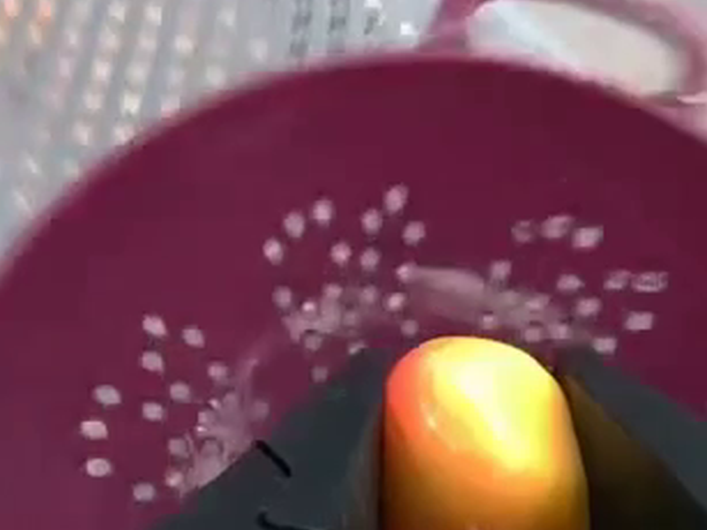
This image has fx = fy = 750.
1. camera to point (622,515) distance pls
roughly 8 centimeters
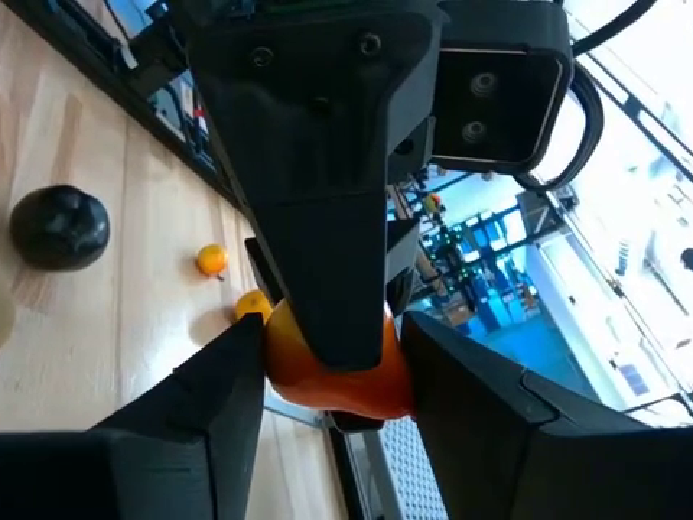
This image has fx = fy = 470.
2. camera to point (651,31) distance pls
roughly 309 centimeters
